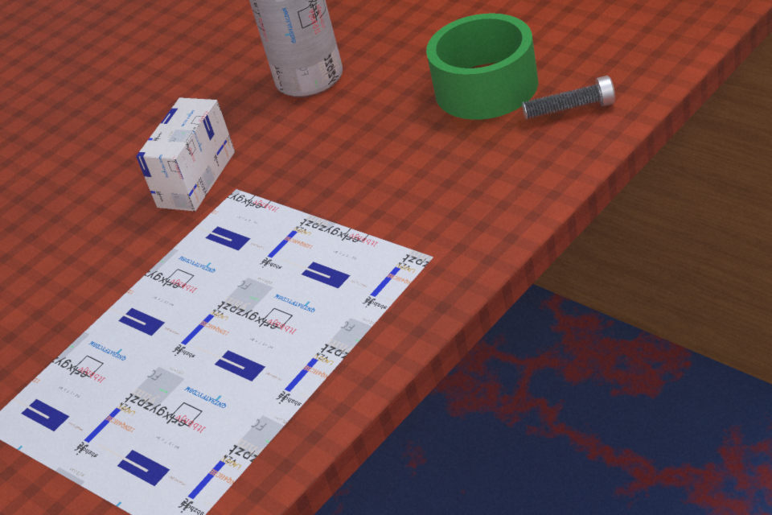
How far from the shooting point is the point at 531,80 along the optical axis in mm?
1094

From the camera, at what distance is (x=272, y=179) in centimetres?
109.0

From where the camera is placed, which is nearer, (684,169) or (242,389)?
(242,389)

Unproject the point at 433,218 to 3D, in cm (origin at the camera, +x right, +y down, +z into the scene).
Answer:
(3.8, -3.1, 101.0)

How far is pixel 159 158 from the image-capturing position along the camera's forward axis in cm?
104.5

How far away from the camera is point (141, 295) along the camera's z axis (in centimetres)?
101.0

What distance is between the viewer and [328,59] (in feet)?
3.79

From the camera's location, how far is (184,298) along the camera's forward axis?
1.00 metres

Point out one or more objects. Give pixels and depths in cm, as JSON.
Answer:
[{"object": "box", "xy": [186, 154], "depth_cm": 105.4}]

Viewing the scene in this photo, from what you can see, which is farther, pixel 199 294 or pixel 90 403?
pixel 199 294

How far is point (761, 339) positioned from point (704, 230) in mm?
181

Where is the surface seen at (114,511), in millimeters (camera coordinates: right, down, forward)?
(-184, 172, 851)

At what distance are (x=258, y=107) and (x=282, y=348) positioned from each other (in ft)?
1.05

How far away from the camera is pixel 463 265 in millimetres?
963

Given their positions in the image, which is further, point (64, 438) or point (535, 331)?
point (535, 331)

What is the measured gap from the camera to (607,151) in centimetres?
102.9

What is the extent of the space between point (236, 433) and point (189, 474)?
0.143ft

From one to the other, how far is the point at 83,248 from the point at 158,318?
0.13m
